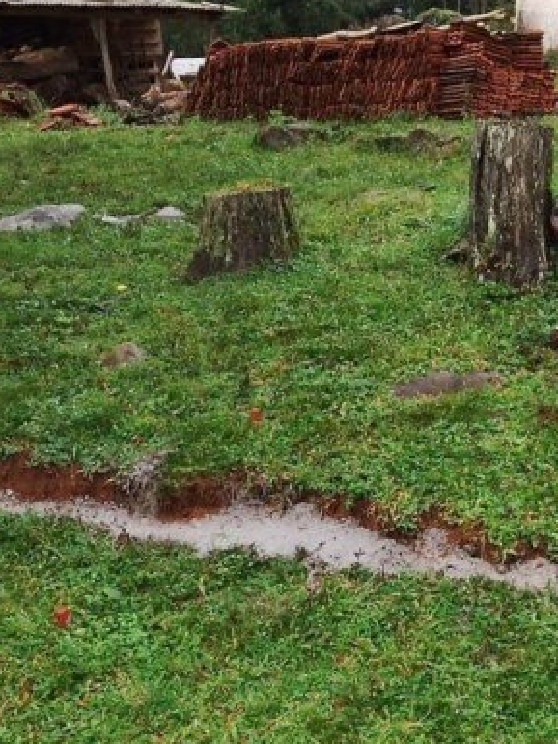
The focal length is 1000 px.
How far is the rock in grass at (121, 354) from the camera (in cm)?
487.1
